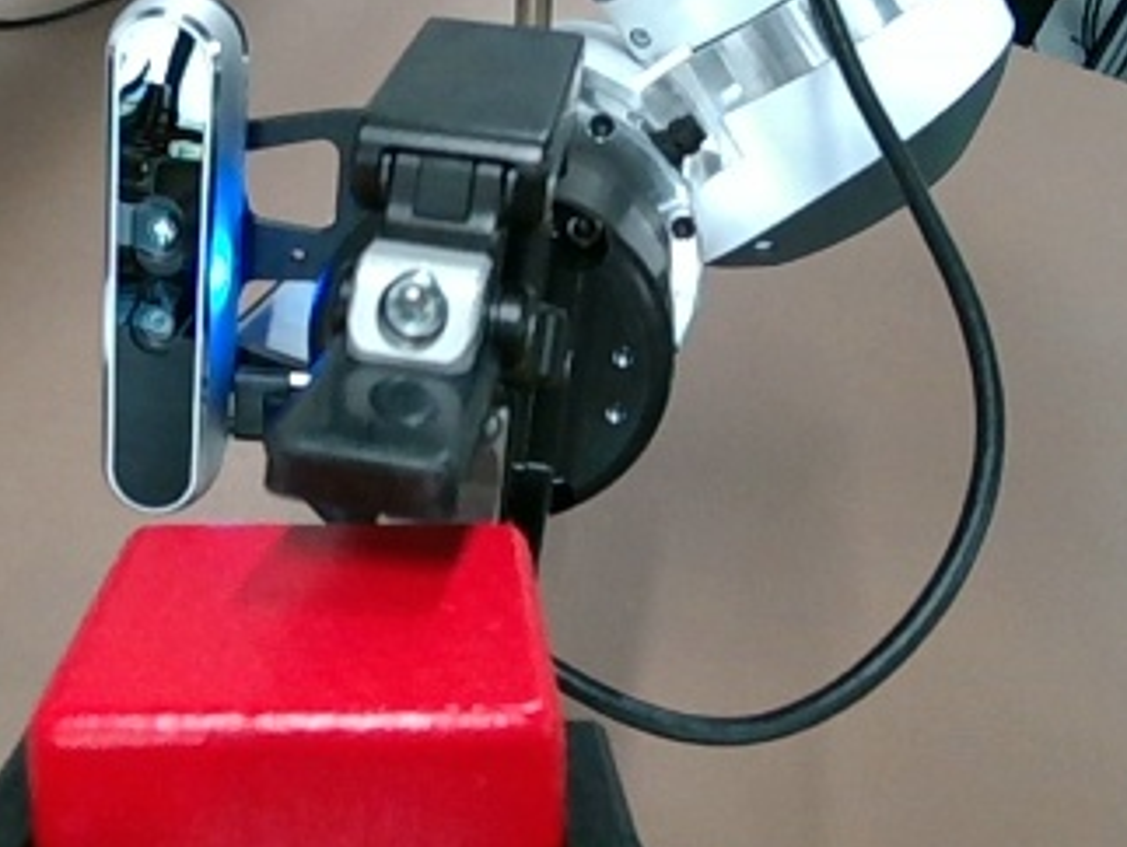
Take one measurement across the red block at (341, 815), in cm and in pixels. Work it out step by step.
Actual span ≈ 4.6 cm
Opposite edges: (36, 815), (561, 815)
Span in pixels = 561 - 36 = 525 px
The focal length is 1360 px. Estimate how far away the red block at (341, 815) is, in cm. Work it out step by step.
Depth = focal length · actual span / span in pixels = 1360 · 4.6 / 525 = 11.9 cm
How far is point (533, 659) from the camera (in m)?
0.126
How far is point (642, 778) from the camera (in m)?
0.494
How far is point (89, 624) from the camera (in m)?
0.133
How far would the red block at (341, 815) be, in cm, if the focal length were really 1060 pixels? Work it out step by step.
Depth = focal length · actual span / span in pixels = 1060 · 4.6 / 525 = 9.3 cm
